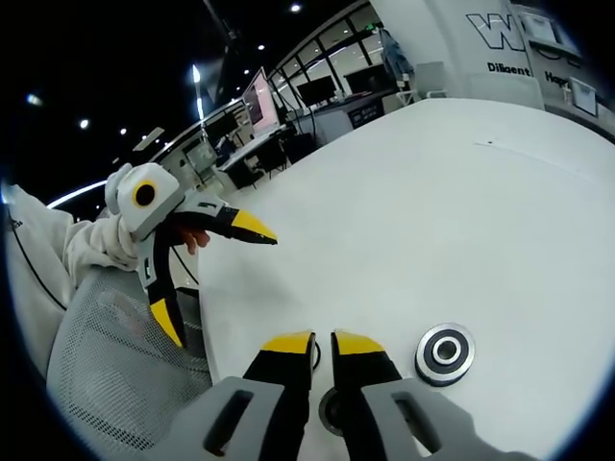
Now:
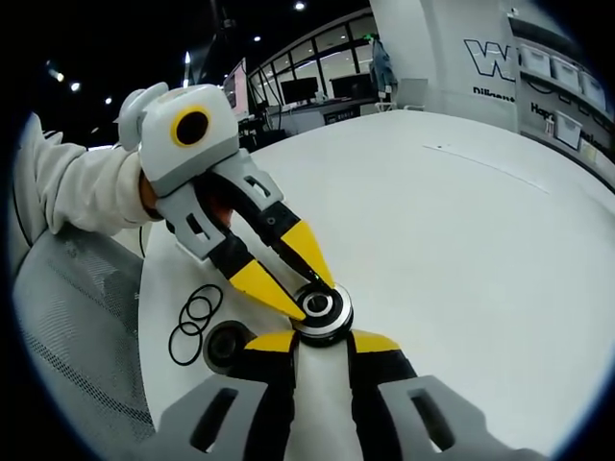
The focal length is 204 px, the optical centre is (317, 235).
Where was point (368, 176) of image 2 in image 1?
[437, 186]
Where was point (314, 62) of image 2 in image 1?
[324, 61]
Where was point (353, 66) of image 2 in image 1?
[363, 59]
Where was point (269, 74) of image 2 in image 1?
[281, 80]
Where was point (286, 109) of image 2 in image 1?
[308, 112]
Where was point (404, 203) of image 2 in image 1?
[483, 218]
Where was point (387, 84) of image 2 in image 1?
[404, 73]
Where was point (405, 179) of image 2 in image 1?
[474, 187]
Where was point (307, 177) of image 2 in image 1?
[370, 192]
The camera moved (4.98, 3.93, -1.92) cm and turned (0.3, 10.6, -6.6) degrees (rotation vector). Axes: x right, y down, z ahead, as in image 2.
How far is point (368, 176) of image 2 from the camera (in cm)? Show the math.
Match in image 1: (437, 186)
Lens distortion: too large to triangulate
Depth by eye ≈ 29.0 cm
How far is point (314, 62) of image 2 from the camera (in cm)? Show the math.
Match in image 1: (324, 61)
Lens distortion: too large to triangulate
Depth by eye ≈ 306.8 cm
